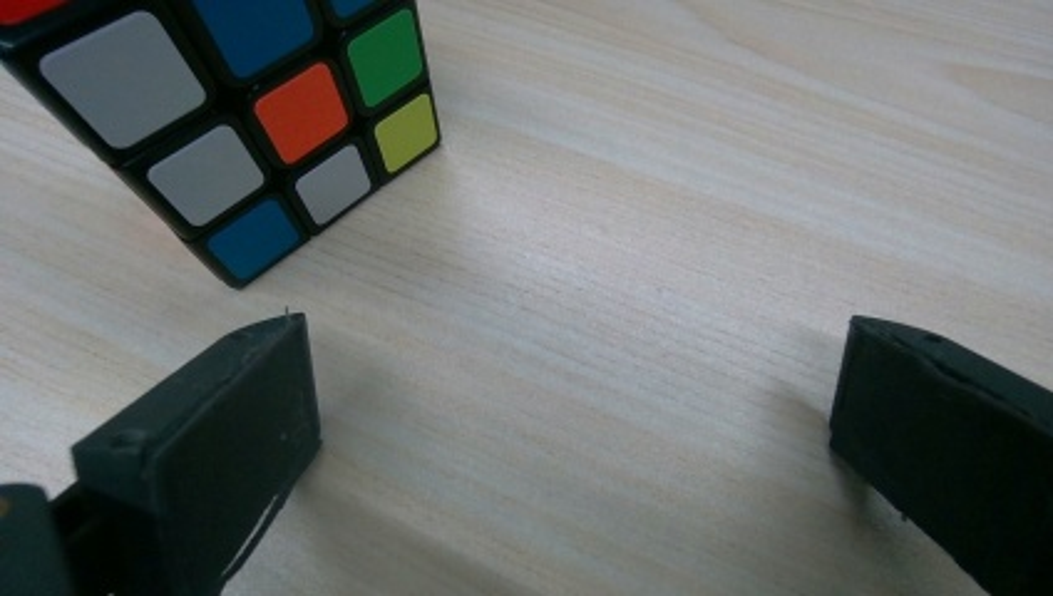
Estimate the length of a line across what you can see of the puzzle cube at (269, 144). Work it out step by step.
Physical size ≈ 6.6 cm
Endpoints: (88, 144), (438, 144)
Size in the image = 438 - 88 = 350 px
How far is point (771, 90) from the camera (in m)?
0.136
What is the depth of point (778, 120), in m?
0.131
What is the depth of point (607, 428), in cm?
9.7
